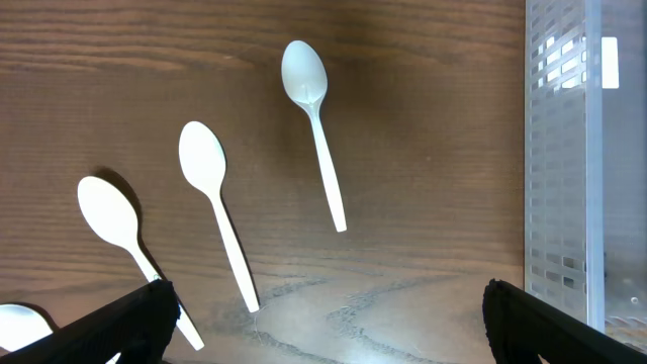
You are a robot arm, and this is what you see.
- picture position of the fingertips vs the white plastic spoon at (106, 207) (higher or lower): lower
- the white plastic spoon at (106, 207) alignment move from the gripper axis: left: 18.2 cm; down: 6.5 cm
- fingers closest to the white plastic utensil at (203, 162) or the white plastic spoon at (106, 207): white plastic utensil
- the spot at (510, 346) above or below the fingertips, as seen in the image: below
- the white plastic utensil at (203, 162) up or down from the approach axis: down
